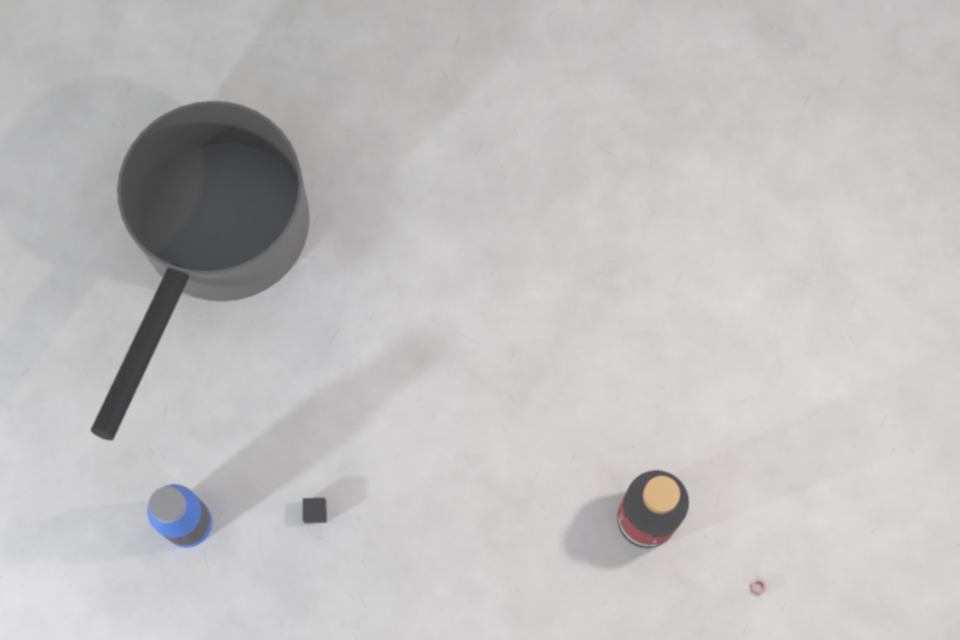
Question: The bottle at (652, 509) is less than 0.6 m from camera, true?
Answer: no

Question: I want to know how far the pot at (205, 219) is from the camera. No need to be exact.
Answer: 1.6 m

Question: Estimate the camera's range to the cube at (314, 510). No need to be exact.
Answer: 1.5 m

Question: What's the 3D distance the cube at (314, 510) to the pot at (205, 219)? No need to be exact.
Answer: 0.3 m

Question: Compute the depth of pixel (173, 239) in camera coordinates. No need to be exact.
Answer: 1.6 m

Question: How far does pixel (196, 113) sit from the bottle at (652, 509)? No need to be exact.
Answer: 0.6 m

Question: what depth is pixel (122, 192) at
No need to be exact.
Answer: 1.5 m

